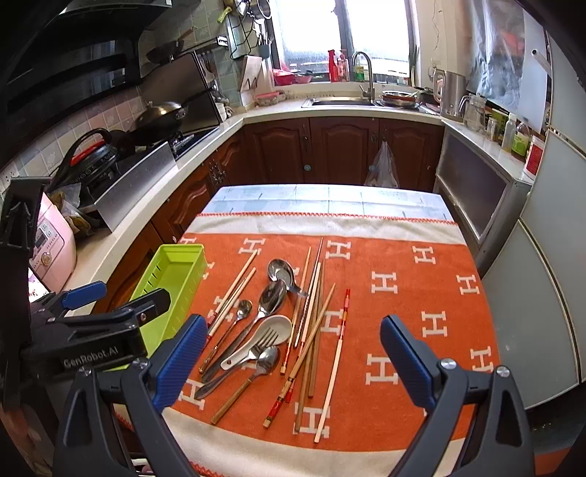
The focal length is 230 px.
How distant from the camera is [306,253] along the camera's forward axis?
1.403 ft

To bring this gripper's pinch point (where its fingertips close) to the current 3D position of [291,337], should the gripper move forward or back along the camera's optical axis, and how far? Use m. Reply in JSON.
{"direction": "forward", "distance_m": 0.179}

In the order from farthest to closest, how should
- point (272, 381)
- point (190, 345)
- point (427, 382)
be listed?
point (272, 381)
point (190, 345)
point (427, 382)

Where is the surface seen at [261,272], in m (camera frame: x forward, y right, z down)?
(0.407, -0.060, 0.037)

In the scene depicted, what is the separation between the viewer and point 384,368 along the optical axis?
0.855 feet

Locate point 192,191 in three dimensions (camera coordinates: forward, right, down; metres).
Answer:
(0.714, -0.358, -0.214)

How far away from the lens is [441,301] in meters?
0.314

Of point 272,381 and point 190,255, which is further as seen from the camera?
point 190,255

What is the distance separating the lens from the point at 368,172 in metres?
1.164

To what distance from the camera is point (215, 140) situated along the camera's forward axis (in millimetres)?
785

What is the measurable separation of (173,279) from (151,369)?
1.305 feet

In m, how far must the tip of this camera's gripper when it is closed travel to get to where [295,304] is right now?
0.227

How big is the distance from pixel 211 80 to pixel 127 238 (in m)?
1.111

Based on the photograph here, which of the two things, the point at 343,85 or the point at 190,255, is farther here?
the point at 343,85

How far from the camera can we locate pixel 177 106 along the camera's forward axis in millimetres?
678

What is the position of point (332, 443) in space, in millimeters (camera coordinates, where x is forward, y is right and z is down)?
(199, 48, 235)

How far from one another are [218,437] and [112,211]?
0.526 m

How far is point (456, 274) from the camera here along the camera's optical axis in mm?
344

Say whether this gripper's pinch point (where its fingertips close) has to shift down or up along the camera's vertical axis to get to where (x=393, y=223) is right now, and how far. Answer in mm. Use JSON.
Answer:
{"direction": "up", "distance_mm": 100}

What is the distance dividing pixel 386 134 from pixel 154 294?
1223 millimetres

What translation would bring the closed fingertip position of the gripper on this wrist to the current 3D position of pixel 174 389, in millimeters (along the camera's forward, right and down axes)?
(-57, -52, 22)

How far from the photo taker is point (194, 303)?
373mm

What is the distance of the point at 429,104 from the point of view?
1028mm

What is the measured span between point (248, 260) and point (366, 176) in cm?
102.3

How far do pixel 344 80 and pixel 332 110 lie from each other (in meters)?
0.637

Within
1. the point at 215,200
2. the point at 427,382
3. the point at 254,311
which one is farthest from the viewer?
the point at 215,200
